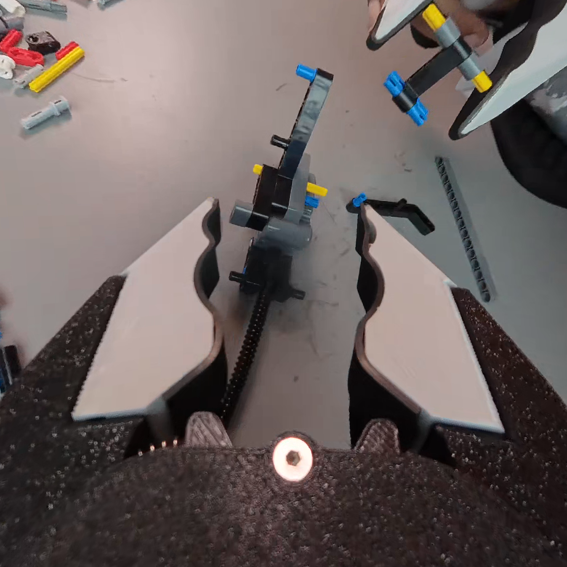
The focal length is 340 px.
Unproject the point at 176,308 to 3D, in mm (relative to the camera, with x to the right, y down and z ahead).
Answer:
(-26, 5, 85)

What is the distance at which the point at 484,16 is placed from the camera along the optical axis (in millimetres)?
191

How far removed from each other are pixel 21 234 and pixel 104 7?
0.531 ft

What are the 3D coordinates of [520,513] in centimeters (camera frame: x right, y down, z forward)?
(3.4, 3.2, 5.4)

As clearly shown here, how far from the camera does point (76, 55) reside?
0.176 metres

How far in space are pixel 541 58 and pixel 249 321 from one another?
0.169m

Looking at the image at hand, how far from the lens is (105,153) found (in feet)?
0.564

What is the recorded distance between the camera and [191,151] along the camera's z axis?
0.626 ft

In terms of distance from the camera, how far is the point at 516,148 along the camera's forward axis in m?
0.292

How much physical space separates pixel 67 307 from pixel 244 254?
0.084 meters

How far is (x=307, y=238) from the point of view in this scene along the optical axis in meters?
0.164

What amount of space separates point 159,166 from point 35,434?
15.2cm

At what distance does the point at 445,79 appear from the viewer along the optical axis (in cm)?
31.2

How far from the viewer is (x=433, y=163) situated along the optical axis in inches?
10.47

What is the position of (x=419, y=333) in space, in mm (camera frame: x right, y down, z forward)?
(31, 10, 79)

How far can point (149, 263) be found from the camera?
9.8cm
